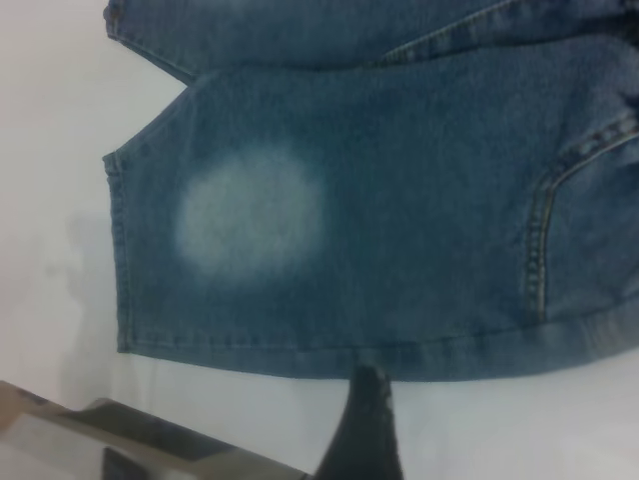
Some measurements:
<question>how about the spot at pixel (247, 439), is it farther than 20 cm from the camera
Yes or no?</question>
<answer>Yes.</answer>
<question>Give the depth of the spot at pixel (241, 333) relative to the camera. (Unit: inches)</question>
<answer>17.3 in from the camera.</answer>
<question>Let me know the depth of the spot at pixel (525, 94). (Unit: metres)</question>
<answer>Depth: 0.299 m.</answer>
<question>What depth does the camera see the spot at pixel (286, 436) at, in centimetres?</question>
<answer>Its depth is about 42.3 cm.</answer>
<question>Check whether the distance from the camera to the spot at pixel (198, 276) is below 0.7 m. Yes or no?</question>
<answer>Yes.</answer>
